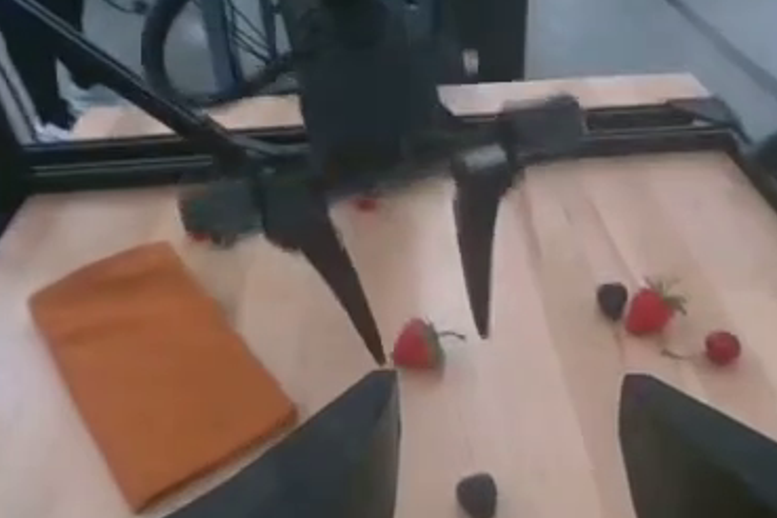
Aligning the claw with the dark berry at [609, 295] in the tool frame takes 11 centimeters right and 12 centimeters down.
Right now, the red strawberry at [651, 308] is 42 centimeters from the gripper tips.
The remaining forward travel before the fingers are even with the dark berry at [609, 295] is 40 centimeters.
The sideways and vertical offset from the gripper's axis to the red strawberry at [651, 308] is 14 centimeters right and 12 centimeters down.
